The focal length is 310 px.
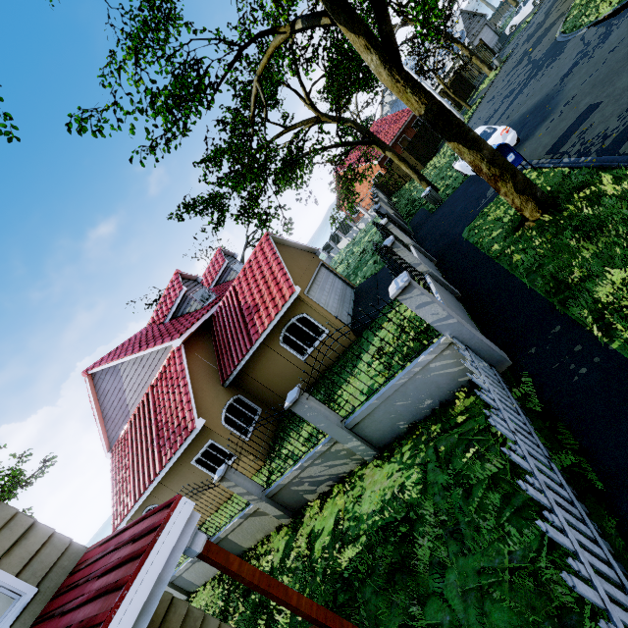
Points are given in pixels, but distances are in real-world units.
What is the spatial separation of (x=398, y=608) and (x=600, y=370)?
4224 mm

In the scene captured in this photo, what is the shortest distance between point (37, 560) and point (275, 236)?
13702 millimetres

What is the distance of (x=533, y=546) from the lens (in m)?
3.53

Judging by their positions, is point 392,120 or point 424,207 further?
point 392,120

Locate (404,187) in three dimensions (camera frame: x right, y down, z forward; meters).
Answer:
(8.82, -12.25, 30.50)

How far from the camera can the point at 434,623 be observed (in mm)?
3838

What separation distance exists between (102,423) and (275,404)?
36.0ft

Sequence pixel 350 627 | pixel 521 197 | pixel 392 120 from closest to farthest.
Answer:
pixel 350 627 → pixel 521 197 → pixel 392 120

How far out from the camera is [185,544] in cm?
303

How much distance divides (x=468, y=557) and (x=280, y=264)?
11.5m

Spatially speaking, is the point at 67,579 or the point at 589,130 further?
the point at 589,130

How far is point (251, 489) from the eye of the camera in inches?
324

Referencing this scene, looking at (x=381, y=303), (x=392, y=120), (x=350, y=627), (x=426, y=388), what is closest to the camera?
(x=350, y=627)

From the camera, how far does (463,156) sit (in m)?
7.27

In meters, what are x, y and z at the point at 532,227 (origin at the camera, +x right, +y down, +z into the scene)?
(5.25, -2.09, 7.55)

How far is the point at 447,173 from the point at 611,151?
42.9ft

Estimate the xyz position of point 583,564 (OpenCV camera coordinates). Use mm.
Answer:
(2108, 1962, 2457)

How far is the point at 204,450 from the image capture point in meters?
13.7

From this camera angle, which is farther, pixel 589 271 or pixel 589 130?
pixel 589 130

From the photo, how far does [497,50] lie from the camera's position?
35125mm

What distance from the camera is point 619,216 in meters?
5.51

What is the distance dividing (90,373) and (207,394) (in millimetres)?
7682

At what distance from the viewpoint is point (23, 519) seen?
12.7ft
